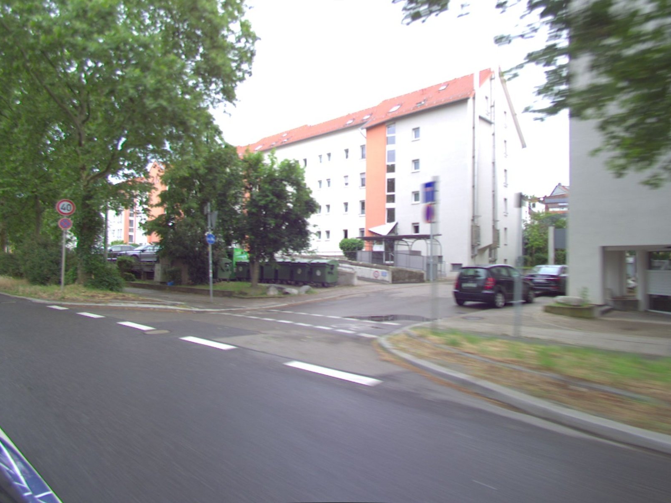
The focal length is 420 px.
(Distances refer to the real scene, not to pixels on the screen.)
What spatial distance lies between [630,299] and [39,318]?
20220 millimetres

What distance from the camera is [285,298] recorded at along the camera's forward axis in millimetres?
18552

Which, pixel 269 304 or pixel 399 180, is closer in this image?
pixel 269 304

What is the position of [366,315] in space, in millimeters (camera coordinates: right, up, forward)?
(1011, -1999, 13488)

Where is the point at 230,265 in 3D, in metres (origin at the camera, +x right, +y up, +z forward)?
(-6.37, -0.86, 25.54)

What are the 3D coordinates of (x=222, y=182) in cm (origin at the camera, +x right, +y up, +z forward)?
(-501, 297, 1873)

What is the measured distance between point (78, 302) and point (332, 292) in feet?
34.5

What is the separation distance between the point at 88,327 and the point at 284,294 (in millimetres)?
10232

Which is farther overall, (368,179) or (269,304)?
(368,179)

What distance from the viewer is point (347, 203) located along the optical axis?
41998 millimetres

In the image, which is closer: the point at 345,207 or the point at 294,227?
the point at 294,227

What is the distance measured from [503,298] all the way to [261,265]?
37.6ft

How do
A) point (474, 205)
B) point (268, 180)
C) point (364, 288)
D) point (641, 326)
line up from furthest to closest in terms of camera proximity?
point (474, 205) > point (364, 288) > point (268, 180) > point (641, 326)

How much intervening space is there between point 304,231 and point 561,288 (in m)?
12.1

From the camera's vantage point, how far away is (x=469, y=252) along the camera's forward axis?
3242 centimetres

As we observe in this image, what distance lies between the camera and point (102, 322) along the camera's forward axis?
10.0 meters

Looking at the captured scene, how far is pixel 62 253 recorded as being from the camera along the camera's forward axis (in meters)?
20.1

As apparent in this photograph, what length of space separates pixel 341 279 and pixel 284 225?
16.7 feet

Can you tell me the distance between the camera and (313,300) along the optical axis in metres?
17.8

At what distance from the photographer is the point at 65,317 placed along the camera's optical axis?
11.3m

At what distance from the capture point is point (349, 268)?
87.8ft

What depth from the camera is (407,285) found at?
84.3ft

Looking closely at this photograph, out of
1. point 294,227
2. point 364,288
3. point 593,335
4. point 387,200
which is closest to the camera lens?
point 593,335
